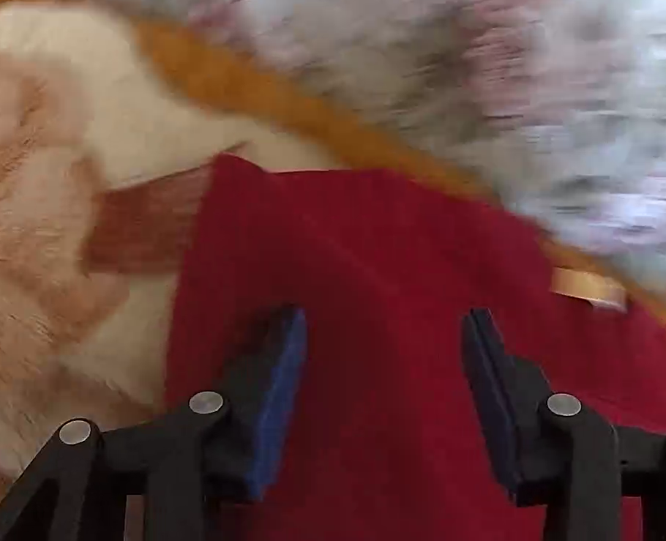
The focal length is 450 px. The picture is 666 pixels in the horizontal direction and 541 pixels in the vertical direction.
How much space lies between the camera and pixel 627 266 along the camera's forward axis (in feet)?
1.049

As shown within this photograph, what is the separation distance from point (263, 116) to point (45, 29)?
115 millimetres

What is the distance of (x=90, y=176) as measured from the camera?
0.481 feet

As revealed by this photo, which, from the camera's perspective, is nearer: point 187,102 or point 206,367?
point 206,367

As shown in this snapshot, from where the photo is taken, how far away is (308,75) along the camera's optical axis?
8.84 inches

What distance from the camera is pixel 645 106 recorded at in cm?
22.5

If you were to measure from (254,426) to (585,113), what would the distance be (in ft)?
0.836

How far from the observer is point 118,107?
16.3 cm

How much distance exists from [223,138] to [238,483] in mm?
152

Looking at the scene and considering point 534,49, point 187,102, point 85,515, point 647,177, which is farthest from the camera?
point 647,177

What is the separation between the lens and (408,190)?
20.3cm

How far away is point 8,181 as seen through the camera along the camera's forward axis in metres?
0.127

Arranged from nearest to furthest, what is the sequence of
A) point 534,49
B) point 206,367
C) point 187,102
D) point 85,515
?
point 85,515 < point 206,367 < point 187,102 < point 534,49

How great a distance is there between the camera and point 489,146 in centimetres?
24.9

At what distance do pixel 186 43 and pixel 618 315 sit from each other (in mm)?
313

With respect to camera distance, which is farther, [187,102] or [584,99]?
[584,99]

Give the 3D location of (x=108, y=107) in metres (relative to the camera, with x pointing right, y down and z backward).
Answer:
(-0.094, -0.063, -0.160)

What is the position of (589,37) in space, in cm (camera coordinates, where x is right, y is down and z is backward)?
(14.4, -13.0, -20.0)

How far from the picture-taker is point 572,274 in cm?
26.4

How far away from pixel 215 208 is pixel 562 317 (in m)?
0.194

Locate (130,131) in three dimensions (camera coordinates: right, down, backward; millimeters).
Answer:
(-83, -53, -163)

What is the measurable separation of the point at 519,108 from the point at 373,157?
0.091m
